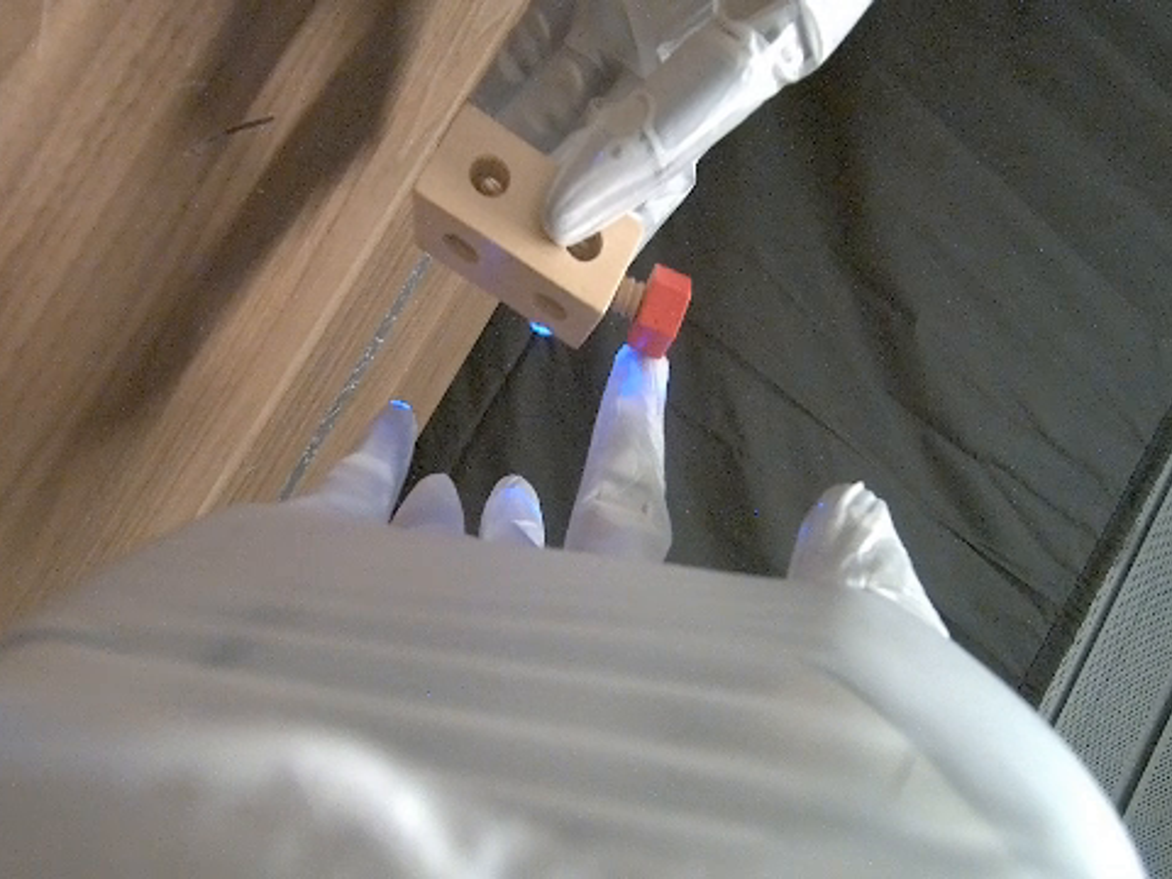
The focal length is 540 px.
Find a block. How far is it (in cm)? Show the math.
Pixel: (531, 225)
Endpoints: (427, 164), (616, 290)
Span in the image = √((616 − 427)² + (290 − 164)²) = 227 px
Actual span ≈ 5.4 cm
Depth = focal length × actual span ÷ span in the image = 540 × 5.4 ÷ 227 = 12.8 cm
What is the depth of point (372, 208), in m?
0.283
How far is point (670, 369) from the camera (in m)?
0.651
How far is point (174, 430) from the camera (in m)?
0.233
